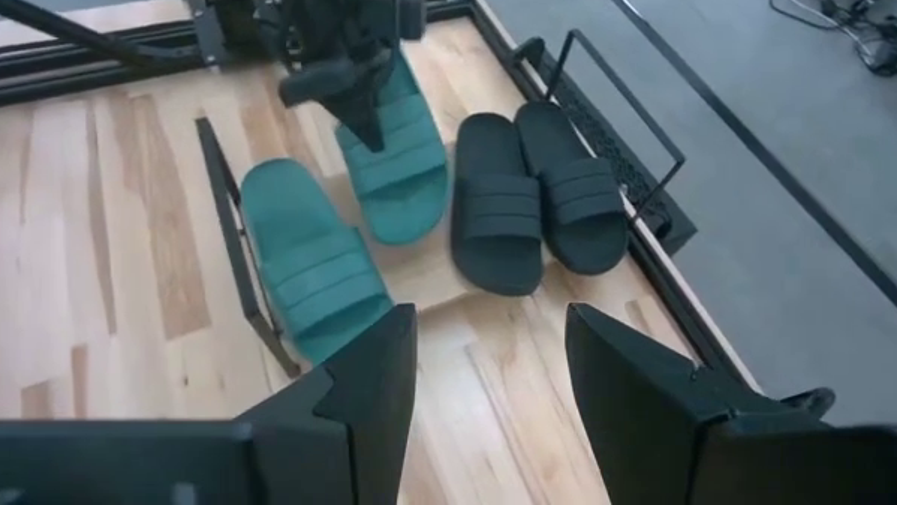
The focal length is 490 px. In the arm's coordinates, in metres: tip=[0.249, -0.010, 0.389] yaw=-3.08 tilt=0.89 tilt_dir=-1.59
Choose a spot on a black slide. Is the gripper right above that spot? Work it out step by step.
Black slide: at (496, 207)
Where the gripper would land: (413, 472)
Offset right in the picture ~ 0.073 m
Offset up in the picture ~ 0.244 m
Picture right, in the arm's axes = (cos(yaw), sin(yaw)) = (cos(-3.08), sin(-3.08)) = (-0.998, -0.062)
Picture up, in the arm's axes = (-sin(yaw), cos(yaw)) = (0.062, -0.998)
Move = offset right * picture right + offset up * picture up = 0.073 * (-0.998, -0.062) + 0.244 * (0.062, -0.998) = (-0.058, -0.248) m
Goal = tip + move = (0.249, -0.010) + (-0.058, -0.248) = (0.191, -0.258) m
Length of the move = sqrt((-0.058)**2 + (-0.248)**2) = 0.255 m
Lined up (within 0.02 m)? 0.255 >= 0.02, so no
